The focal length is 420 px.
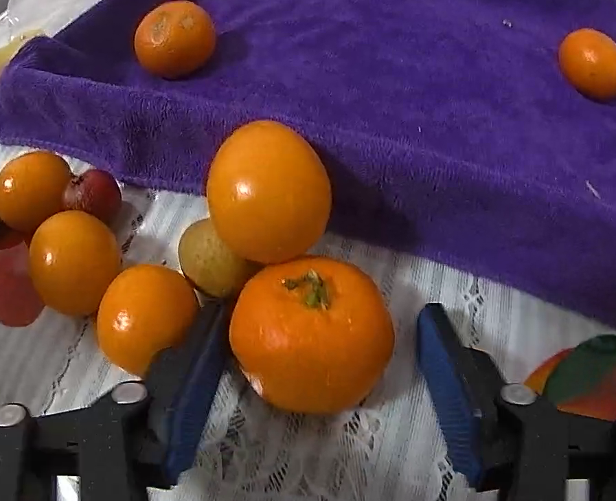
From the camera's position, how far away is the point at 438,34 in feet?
0.66

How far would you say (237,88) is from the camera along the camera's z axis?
0.18m

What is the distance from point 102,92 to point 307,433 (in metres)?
0.14

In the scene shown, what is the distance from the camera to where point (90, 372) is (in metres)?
0.12

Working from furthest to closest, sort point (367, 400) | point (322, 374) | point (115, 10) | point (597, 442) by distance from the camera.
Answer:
point (115, 10)
point (367, 400)
point (322, 374)
point (597, 442)

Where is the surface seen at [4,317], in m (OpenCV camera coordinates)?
(-0.116, 0.029, 0.131)

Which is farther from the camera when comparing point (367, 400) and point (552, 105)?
point (552, 105)

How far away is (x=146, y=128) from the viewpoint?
0.453ft

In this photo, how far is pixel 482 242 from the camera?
4.84 inches

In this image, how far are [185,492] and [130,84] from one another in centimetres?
17.8

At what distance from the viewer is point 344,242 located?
0.466ft

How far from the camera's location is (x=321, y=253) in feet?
0.46

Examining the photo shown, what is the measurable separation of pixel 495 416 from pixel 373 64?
0.17 meters

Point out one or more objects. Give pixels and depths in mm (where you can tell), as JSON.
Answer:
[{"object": "lace tablecloth", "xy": [315, 492]}, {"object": "purple towel", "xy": [419, 120], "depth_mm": 166}]

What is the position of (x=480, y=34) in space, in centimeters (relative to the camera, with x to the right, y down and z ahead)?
(9.7, -12.0, 20.2)

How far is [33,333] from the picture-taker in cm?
12.8

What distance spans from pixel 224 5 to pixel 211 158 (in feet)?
0.48

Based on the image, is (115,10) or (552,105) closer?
(552,105)
